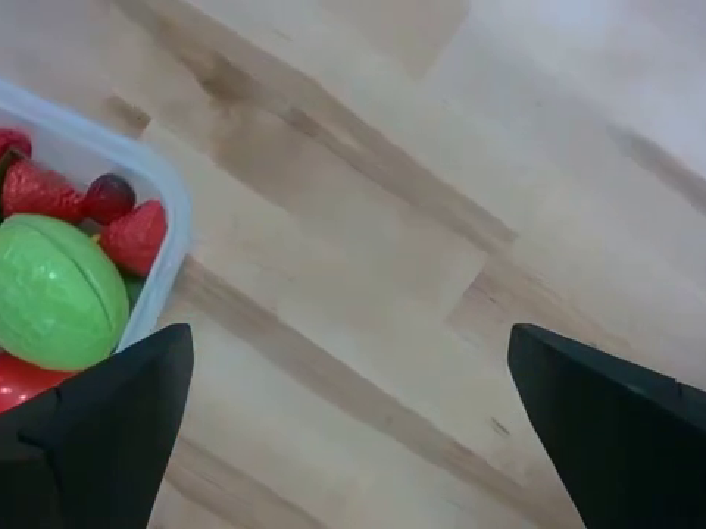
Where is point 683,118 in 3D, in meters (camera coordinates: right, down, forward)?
(0.162, -0.072, 0.245)

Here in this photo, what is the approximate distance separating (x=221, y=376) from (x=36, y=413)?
174mm

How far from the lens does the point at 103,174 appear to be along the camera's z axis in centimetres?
22.2

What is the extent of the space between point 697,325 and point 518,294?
3.65 inches

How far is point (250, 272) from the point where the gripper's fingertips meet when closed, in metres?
0.132

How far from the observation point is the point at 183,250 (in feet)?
0.742

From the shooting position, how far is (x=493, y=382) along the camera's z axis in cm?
24.2

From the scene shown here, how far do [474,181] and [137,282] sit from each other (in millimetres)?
166

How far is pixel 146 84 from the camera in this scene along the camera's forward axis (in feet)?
0.728

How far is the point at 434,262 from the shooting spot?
0.237 meters

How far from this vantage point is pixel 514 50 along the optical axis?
0.236m

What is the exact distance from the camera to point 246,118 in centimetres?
22.7

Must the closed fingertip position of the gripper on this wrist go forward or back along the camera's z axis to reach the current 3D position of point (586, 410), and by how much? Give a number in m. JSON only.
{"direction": "back", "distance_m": 0.024}

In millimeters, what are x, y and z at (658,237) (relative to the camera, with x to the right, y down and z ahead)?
(150, -13, 246)

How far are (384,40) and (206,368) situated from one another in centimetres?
18.0

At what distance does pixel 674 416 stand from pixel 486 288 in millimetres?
172

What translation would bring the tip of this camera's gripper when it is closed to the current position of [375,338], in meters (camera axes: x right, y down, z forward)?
(0.008, 0.018, 0.127)

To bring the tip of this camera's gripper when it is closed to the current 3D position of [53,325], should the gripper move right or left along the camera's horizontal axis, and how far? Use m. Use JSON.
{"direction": "left", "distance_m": 0.111}

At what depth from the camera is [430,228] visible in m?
0.236

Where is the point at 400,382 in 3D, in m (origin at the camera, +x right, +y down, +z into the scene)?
(0.023, 0.058, 0.238)

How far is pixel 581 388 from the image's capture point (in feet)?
0.286

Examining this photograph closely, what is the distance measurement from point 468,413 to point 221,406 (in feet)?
0.401
